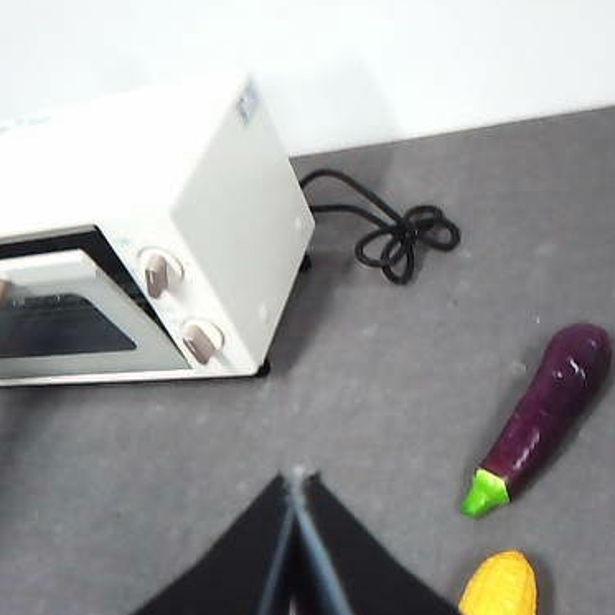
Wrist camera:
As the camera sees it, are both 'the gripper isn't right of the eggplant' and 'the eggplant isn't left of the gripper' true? Yes.
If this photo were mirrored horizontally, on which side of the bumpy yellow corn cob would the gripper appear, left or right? Right.
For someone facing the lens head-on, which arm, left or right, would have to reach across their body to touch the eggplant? Right.
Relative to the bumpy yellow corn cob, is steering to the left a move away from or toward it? Away from.
